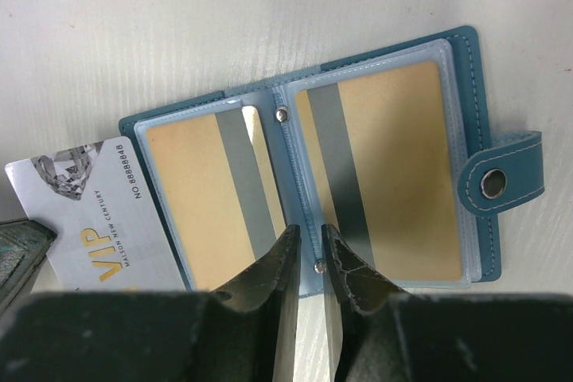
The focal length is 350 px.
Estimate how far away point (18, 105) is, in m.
0.179
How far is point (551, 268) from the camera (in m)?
0.142
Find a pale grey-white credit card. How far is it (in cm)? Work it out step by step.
Pixel: (79, 185)
Opposite edges: (53, 242), (154, 204)
Size in pixels = √((154 - 53)² + (242 - 204)²) = 108 px
Actual size ≈ 5.2 cm
Distance = focal length × actual size / size in pixels = 350 × 5.2 / 108 = 16.9 cm
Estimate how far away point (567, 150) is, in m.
0.127
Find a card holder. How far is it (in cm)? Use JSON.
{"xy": [504, 163], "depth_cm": 11.4}
